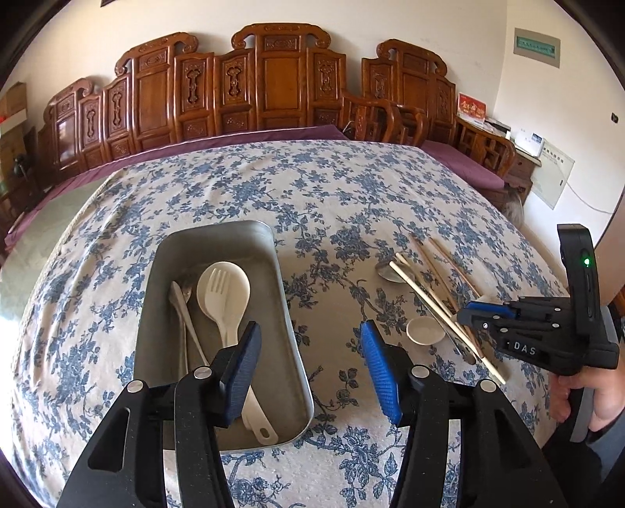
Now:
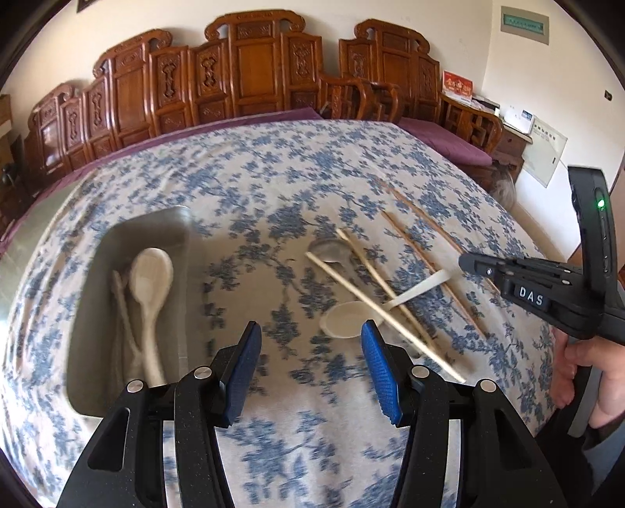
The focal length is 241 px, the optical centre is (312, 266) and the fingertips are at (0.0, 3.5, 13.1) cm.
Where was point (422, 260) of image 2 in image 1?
[466, 282]
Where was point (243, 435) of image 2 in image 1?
[340, 444]
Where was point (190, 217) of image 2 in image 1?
[267, 233]
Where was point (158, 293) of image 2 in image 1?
[234, 309]
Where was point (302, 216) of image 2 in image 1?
[363, 239]
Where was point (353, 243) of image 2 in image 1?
[411, 266]
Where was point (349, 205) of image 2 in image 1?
[401, 230]
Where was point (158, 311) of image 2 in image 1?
[237, 328]
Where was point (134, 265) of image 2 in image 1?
[203, 278]
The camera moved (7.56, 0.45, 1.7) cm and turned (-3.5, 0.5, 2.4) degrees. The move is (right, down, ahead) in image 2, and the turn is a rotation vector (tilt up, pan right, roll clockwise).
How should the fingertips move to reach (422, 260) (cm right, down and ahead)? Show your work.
Same point in image 1: (466, 282)
Lens distortion: too large to triangulate
Depth by eye ~ 25.9 cm
Right of the camera ~ 12.8 cm
Down from the camera ~ -0.7 cm
Offset = (right, down, depth) - fingertips = (12.8, -0.7, 25.9) - (0.0, 3.5, 13.1) = (12.8, -4.2, 12.8) cm
Is that point where the fingertips would close? no
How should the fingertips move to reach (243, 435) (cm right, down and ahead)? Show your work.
Same point in image 1: (340, 444)
Lens distortion: too large to triangulate
Depth by eye ~ 13.8 cm
Right of the camera ~ -5.0 cm
Down from the camera ~ 12.3 cm
Offset = (right, down, depth) - fingertips = (-5.0, 12.3, 13.8) - (0.0, 3.5, 13.1) = (-5.0, 8.8, 0.7) cm
Is that point where the fingertips would close? no
